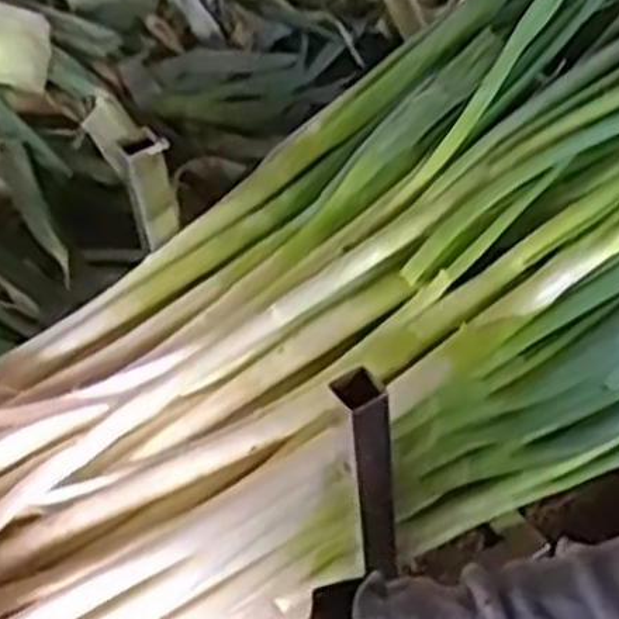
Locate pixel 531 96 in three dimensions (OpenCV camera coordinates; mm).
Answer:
(157, -149, 743)

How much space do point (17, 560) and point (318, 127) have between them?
1.186 ft

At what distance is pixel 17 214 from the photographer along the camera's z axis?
104.7 cm

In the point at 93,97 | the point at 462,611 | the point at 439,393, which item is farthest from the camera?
the point at 93,97

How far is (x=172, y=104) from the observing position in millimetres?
1183

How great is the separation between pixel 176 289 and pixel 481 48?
0.263 metres

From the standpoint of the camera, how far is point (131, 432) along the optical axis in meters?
0.662

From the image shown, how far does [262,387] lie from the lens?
0.650 m

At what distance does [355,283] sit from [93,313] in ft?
0.607

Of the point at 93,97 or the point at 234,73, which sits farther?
the point at 234,73

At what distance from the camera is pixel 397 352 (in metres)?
0.637

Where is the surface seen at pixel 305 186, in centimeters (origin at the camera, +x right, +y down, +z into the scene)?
(-0.1, -8.4, 73.8)

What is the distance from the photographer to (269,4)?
1.436 metres

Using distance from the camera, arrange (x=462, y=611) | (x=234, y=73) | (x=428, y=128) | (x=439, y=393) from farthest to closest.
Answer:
(x=234, y=73), (x=428, y=128), (x=439, y=393), (x=462, y=611)

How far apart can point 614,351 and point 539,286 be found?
82mm

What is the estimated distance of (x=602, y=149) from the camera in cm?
66.7

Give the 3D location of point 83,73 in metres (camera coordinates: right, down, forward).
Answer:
(-0.223, -0.232, 1.084)

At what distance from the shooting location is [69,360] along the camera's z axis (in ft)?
2.326

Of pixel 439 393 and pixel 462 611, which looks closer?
pixel 462 611

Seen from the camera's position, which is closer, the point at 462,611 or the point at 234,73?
the point at 462,611

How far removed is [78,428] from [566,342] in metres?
0.316

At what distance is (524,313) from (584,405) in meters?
0.090

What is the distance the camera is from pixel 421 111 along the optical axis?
2.304ft
